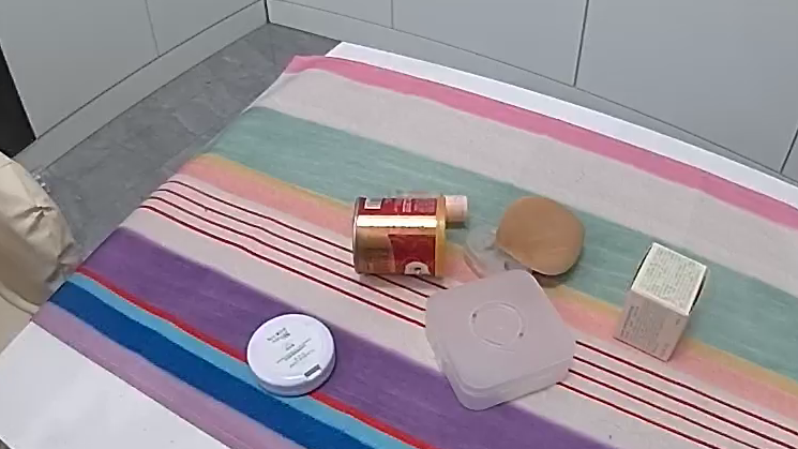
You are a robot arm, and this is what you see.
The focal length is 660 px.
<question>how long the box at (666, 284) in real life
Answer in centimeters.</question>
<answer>6.8</answer>
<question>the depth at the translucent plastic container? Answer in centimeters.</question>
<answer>41.8</answer>
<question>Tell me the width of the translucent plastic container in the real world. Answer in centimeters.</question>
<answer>8.6</answer>
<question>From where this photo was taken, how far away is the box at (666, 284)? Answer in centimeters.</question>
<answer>39.7</answer>
